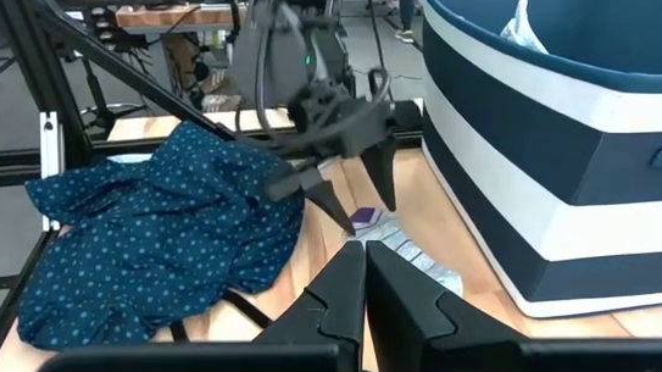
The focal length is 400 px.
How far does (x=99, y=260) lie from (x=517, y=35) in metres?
0.427

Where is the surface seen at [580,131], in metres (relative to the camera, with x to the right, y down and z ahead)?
(0.165, -0.036, 0.261)

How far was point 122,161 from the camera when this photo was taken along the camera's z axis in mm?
560

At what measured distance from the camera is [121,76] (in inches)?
20.11

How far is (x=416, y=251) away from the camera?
17.78 inches

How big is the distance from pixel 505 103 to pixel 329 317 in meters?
0.314

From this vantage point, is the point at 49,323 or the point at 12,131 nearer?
the point at 49,323

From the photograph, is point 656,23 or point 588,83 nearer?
point 588,83

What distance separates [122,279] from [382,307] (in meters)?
0.383

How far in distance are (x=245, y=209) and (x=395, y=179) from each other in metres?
0.245

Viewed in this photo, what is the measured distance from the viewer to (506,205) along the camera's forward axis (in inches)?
14.57

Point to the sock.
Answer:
(416, 256)

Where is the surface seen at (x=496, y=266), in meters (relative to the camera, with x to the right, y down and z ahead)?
(0.179, 0.087, 0.423)

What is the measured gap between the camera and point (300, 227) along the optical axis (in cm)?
48.1

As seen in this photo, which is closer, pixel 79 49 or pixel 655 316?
pixel 655 316

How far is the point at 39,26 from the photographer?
1.506 feet

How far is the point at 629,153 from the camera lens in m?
0.258

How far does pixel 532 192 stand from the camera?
0.326m
